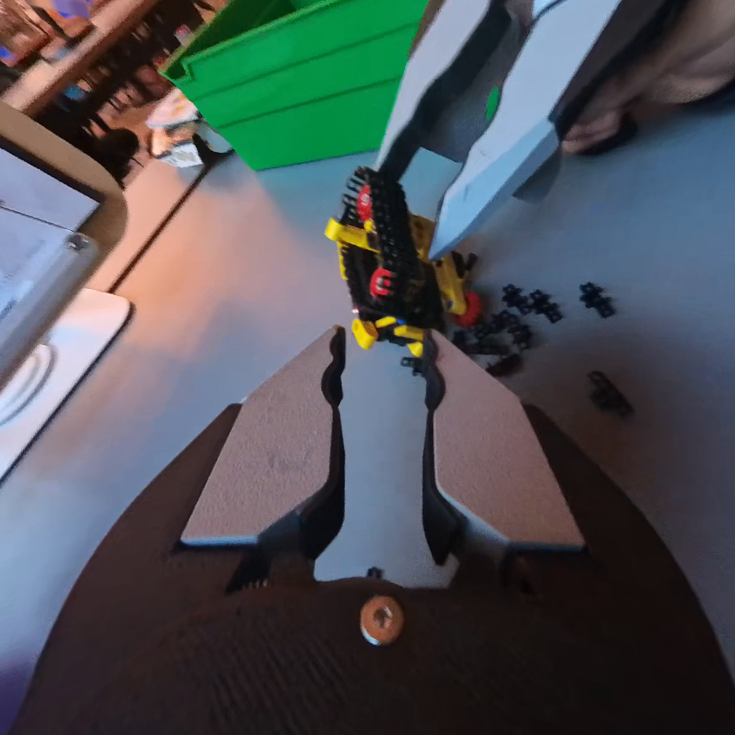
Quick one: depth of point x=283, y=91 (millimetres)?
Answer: About 294 millimetres from the camera.
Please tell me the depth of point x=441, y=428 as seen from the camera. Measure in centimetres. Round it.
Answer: The camera is 9 centimetres from point x=441, y=428.
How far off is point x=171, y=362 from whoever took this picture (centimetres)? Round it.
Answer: Somewhere near 29 centimetres.
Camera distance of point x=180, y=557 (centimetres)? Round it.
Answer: It's 6 centimetres away.
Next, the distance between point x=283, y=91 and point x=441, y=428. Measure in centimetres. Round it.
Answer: They're about 33 centimetres apart.
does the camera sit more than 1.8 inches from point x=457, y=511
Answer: yes
